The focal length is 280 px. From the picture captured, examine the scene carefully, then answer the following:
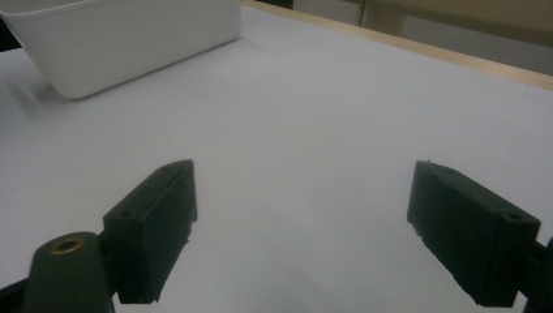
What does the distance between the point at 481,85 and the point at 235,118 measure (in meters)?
0.290

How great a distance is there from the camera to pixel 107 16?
295 mm

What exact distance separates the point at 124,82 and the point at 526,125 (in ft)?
1.443

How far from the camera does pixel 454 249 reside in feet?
0.261

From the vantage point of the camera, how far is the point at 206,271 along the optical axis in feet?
0.575

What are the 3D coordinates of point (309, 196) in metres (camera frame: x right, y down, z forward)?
(0.026, 0.030, 0.216)

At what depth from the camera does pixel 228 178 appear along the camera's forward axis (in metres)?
0.232

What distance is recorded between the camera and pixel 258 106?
306 mm

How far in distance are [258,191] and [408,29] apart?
2261mm

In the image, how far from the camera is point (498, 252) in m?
0.067

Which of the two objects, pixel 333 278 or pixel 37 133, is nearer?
pixel 333 278

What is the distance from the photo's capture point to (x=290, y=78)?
0.347 m

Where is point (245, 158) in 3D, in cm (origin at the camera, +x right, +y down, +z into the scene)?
(-2.6, 0.2, 24.7)

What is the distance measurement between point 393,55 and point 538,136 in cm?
19.7

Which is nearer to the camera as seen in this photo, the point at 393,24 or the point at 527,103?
the point at 527,103

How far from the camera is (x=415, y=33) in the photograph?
201.3cm

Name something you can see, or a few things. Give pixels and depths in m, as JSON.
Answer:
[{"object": "bin", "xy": [131, 39], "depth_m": 0.322}]

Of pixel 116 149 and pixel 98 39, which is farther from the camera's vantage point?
pixel 98 39
